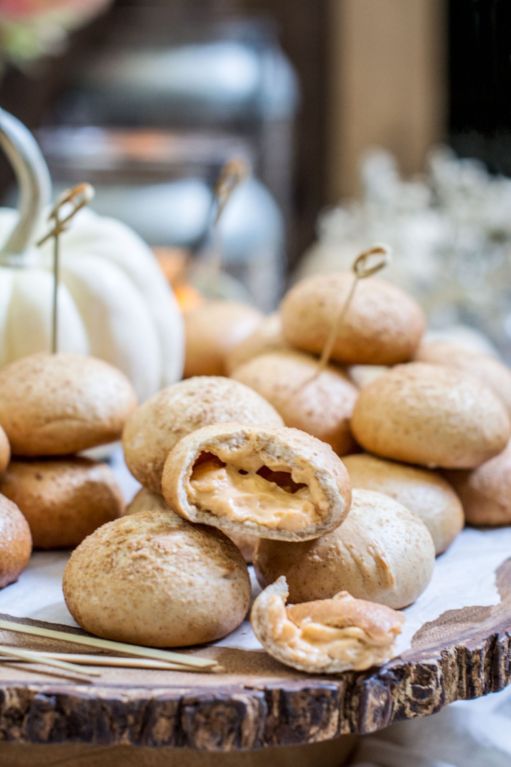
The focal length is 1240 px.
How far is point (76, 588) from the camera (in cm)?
32.8
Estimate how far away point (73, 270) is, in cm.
47.5
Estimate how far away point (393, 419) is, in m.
0.388
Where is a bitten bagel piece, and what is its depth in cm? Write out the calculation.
Pixel: (258, 482)
Edge pixels: (163, 469), (350, 494)
Size in pixels = √((350 - 163)² + (494 - 469)²) = 189 px
Actual size ≈ 5.0 cm
Distance = focal length × actual size / size in pixels = 1240 × 5.0 / 189 = 32.8 cm
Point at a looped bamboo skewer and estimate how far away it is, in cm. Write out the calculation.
Pixel: (57, 231)
Edge pixels: (52, 352), (75, 186)
Size in pixels = √((75 - 52)² + (352 - 186)²) = 168 px
Actual size ≈ 5.6 cm
Distance = focal length × actual size / size in pixels = 1240 × 5.6 / 168 = 41.3 cm
